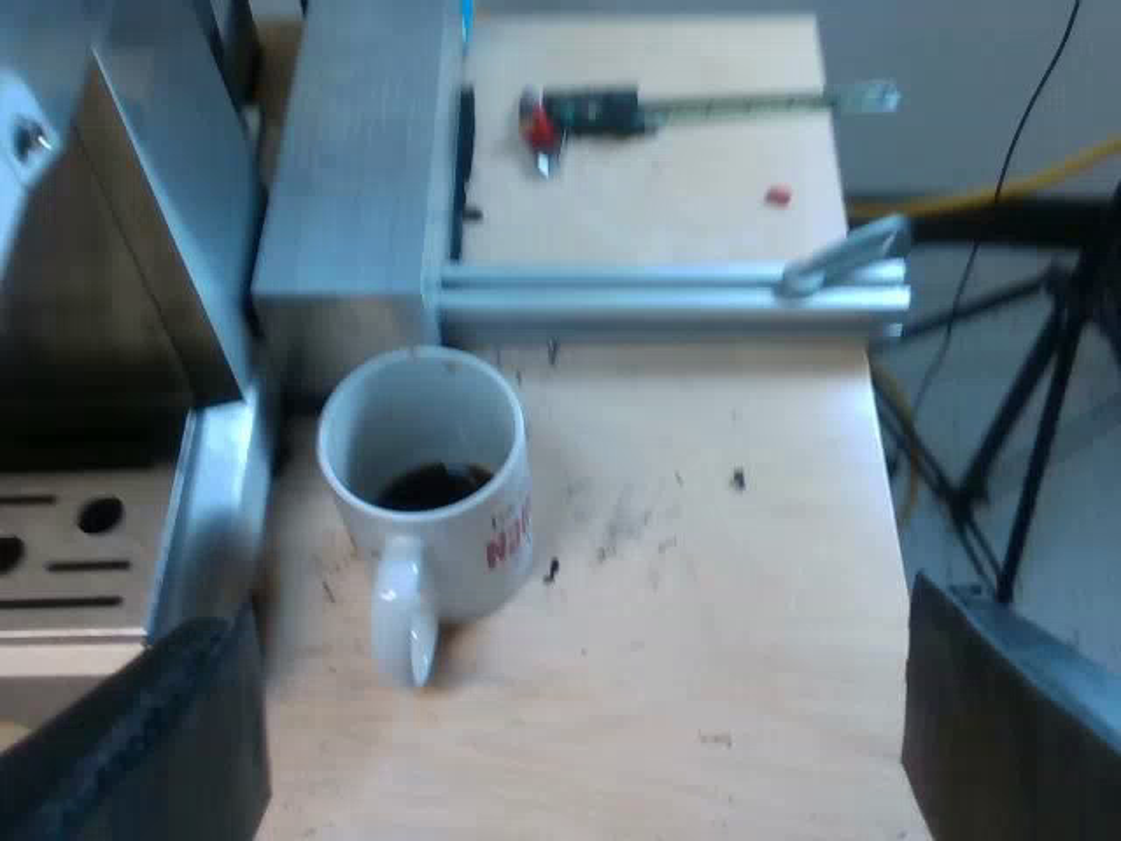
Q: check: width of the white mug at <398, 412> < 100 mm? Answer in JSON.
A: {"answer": true}
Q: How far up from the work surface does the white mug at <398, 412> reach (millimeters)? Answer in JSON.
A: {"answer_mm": 94}
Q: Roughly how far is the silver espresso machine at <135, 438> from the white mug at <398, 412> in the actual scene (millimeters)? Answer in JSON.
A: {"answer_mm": 115}
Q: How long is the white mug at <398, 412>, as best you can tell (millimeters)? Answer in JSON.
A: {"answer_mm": 123}
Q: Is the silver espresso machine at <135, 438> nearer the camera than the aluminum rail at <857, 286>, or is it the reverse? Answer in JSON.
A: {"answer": "silver espresso machine"}
